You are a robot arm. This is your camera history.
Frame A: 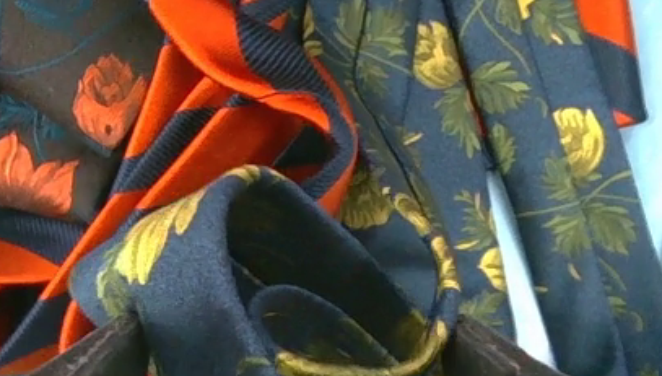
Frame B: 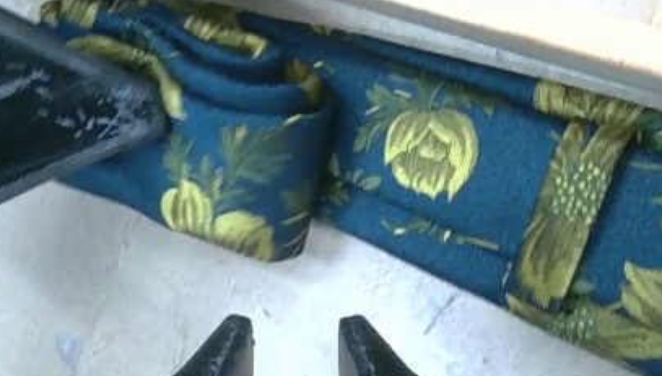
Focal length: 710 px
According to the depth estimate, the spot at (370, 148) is 18.4 centimetres from the camera.
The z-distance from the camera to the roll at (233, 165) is 17.3 centimetres.
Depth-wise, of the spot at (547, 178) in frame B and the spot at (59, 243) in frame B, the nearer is the spot at (547, 178) in frame B.
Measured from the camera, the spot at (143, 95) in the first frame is 18.3 centimetres away.
